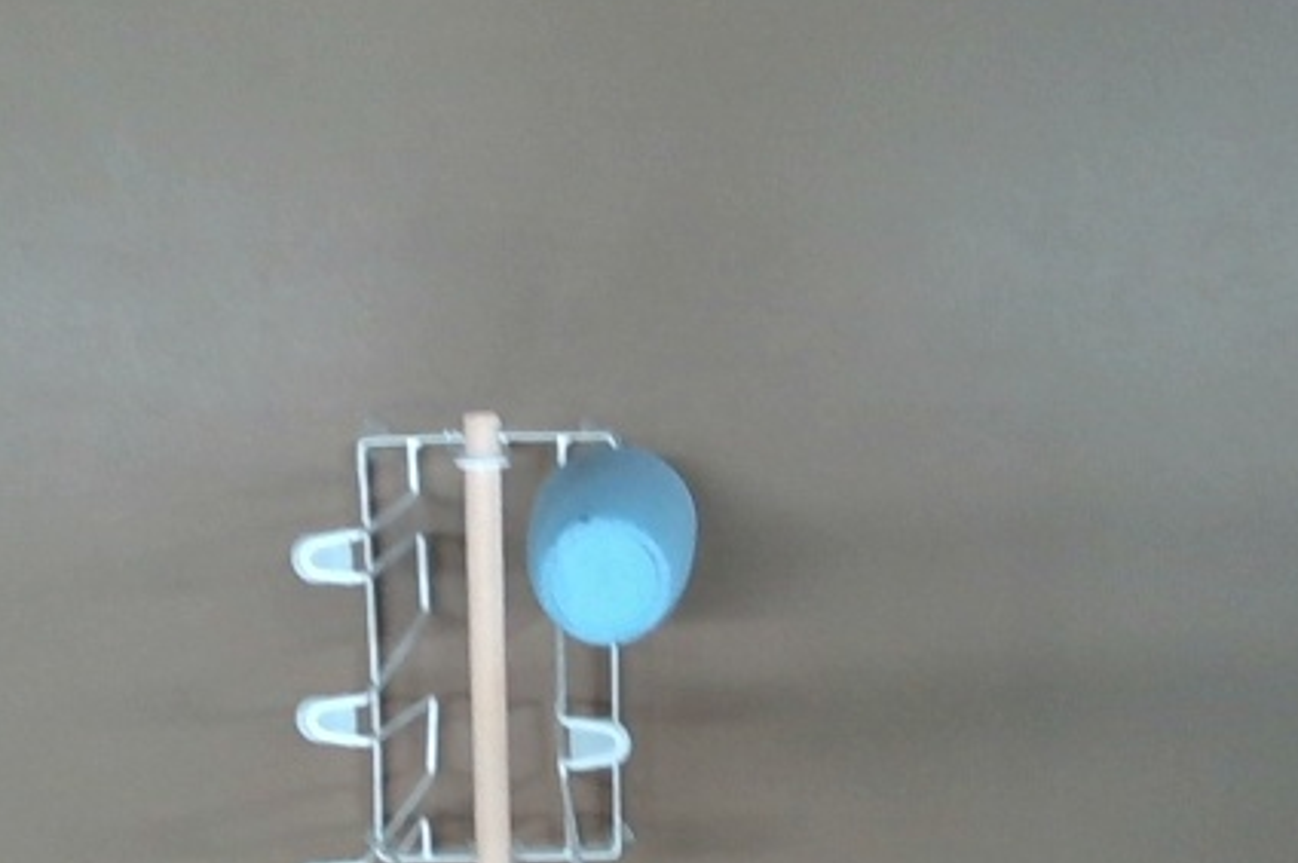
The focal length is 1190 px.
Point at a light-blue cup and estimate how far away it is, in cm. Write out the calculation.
Pixel: (610, 534)
Endpoints: (528, 546), (693, 546)
Apparent size = 693 - 528 = 165 px
Physical size: about 6.8 cm
Distance = focal length * physical size / apparent size = 1190 * 6.8 / 165 = 49.0 cm
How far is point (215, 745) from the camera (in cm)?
65.3
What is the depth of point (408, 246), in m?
0.605
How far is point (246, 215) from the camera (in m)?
0.605
